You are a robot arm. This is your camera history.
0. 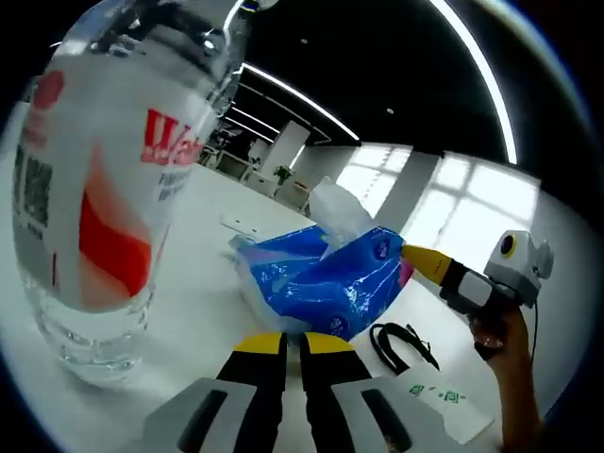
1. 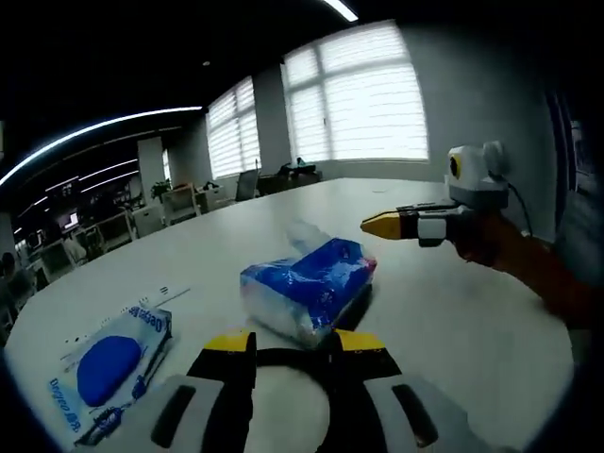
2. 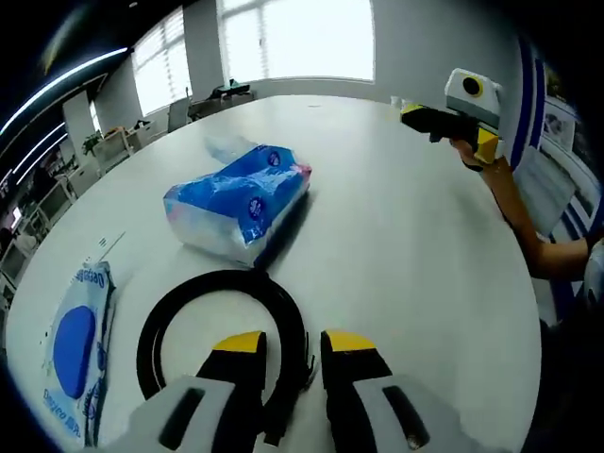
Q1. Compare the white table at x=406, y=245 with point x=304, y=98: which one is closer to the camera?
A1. The white table at x=406, y=245 is nearer.

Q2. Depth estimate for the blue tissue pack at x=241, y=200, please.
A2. Approximately 140 millimetres.

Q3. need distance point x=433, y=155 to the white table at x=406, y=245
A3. Somewhere around 345 millimetres.

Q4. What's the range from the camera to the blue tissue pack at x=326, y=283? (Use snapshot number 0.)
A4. I'd estimate 126 millimetres.

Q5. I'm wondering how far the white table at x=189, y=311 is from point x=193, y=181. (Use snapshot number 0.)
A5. approx 409 millimetres

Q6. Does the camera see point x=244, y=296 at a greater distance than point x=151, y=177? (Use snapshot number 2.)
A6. no

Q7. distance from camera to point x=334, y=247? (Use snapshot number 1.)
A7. The camera is 208 millimetres from point x=334, y=247.

